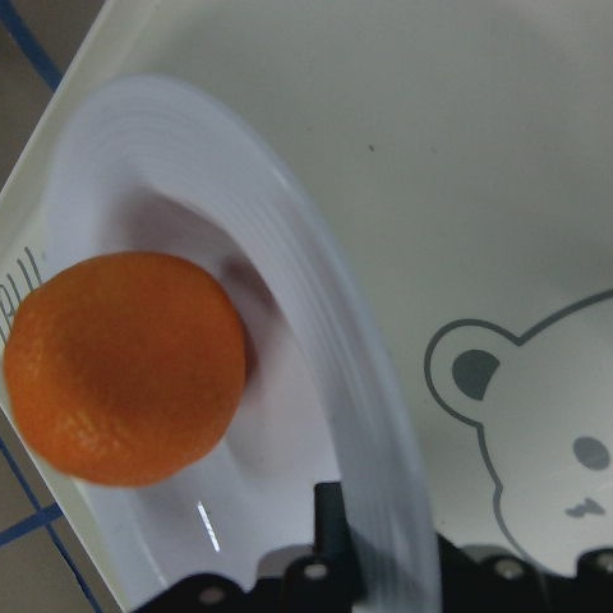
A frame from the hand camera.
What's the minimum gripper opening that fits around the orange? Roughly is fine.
Approx. 2 inches.
